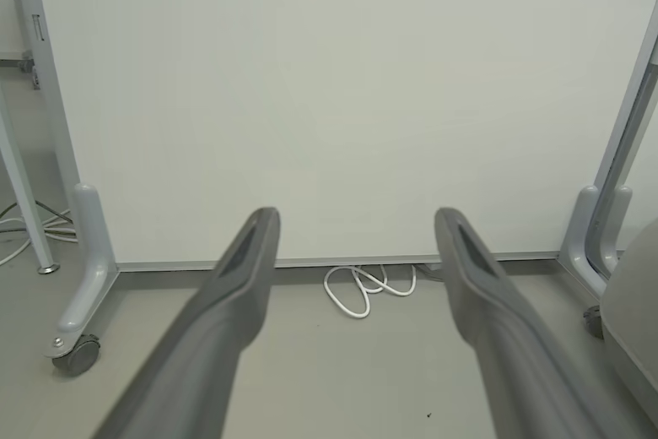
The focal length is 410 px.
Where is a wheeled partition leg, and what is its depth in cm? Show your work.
Location: (72, 348)
Edge pixels: (71, 373), (100, 200)
Size in the image = √((100 − 71)² + (373 − 200)²) = 175 px
Actual size ≈ 28.0 cm
Depth = focal length × actual size / size in the image = 410 × 28.0 / 175 = 65.6 cm
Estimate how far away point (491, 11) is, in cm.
64.9
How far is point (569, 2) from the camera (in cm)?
66.1
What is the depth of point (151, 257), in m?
0.77
